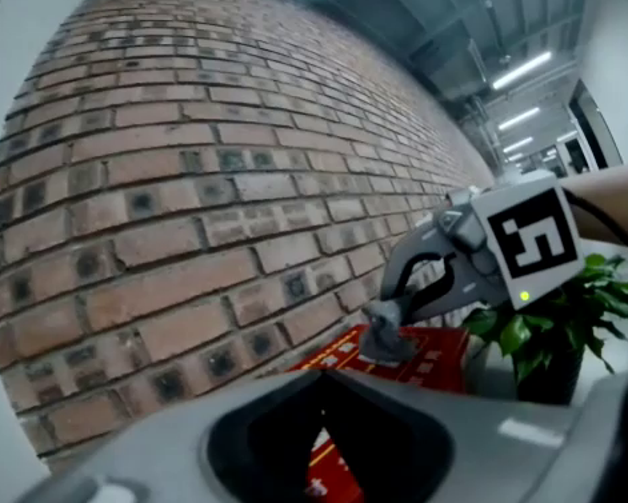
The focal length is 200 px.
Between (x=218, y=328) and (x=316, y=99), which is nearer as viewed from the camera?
(x=218, y=328)

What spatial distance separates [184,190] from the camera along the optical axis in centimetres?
26.2

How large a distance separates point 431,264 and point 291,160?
536mm

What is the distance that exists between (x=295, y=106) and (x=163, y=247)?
44.7 cm

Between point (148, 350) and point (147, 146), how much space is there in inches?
11.50

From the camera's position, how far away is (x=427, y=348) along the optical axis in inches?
7.66

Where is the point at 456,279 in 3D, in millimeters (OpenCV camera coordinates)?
(133, 24, 164)

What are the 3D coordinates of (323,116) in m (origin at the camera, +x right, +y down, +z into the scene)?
(0.025, -0.367, 0.499)

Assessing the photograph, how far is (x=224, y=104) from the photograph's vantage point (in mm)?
339

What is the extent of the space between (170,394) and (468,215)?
1.178 feet

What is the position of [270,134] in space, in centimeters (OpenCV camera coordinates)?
(-8.8, -24.0, 37.9)

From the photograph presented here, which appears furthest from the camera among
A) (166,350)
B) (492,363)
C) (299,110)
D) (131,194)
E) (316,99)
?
(492,363)

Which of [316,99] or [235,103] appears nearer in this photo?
[235,103]

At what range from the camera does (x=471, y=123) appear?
283.1 centimetres

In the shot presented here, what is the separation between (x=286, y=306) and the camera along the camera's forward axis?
0.30 meters

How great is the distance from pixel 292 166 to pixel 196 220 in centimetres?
21.6

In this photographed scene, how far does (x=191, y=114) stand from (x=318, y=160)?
269 mm

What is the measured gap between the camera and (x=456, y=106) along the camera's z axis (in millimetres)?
2603

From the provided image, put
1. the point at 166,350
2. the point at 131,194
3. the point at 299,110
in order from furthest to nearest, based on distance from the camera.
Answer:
the point at 299,110, the point at 131,194, the point at 166,350

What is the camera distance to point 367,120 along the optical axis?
2.111 ft

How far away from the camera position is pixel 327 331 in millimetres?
329

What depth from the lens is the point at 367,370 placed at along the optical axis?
7.84 inches

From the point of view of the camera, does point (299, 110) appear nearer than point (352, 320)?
No
